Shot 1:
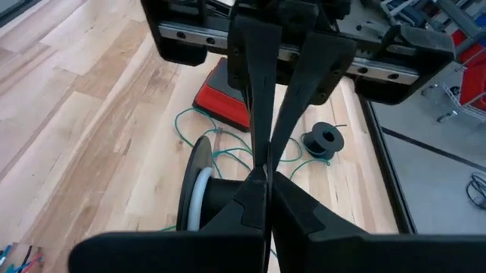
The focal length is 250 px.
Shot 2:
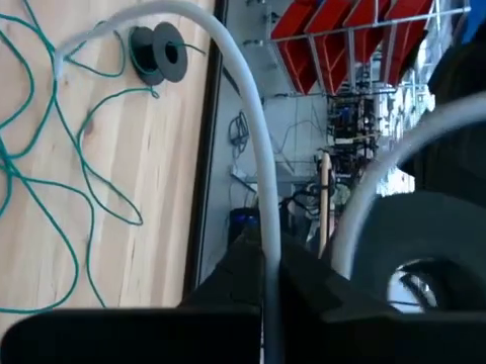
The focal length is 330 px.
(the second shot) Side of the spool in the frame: left.
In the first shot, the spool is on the right.
